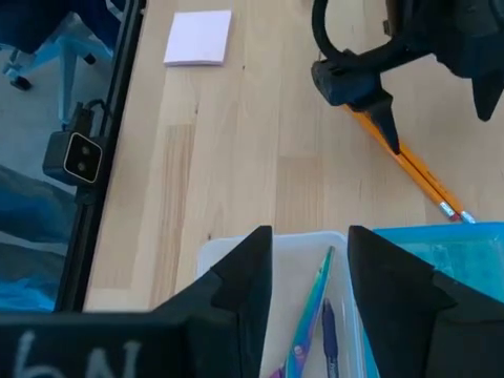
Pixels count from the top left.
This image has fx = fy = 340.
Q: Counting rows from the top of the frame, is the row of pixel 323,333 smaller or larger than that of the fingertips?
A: larger
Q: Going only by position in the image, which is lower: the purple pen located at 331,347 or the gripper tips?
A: the purple pen located at 331,347
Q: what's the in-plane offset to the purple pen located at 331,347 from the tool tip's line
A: right 37 mm, down 169 mm
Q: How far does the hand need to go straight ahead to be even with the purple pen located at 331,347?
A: 126 mm
